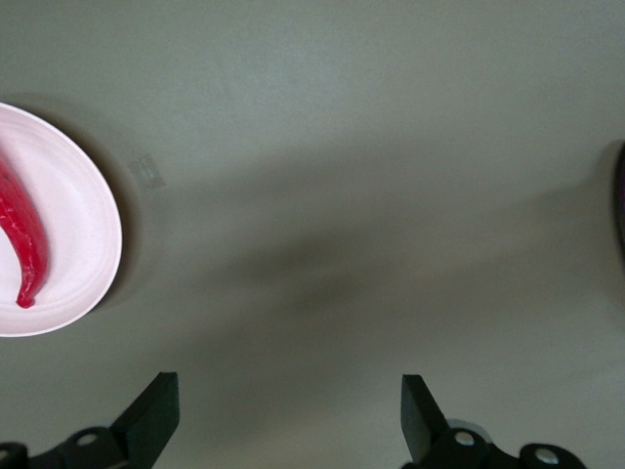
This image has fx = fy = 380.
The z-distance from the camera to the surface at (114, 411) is 15 inches.
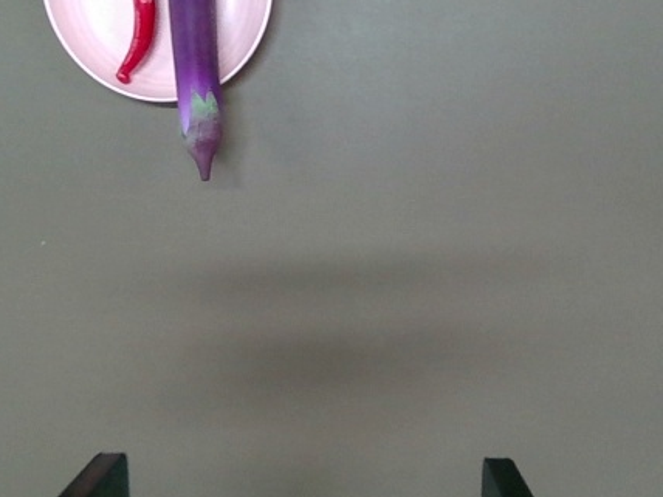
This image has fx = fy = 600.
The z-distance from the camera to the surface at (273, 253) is 23 inches.
